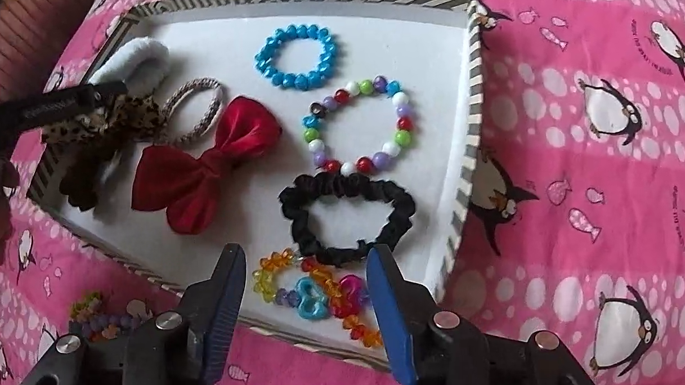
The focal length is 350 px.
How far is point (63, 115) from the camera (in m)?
0.17
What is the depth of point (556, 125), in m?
0.17
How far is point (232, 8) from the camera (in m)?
0.28
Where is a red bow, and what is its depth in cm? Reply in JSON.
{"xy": [177, 182], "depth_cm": 20.9}
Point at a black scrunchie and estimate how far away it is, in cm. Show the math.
Location: (308, 189)
Endpoints: (291, 229), (409, 194)
Span in the image = sqrt((409 - 291)^2 + (229 - 194)^2) = 123 px
Physical span ≈ 6.6 cm
Depth = focal length * physical span / span in the image = 350 * 6.6 / 123 = 18.8 cm
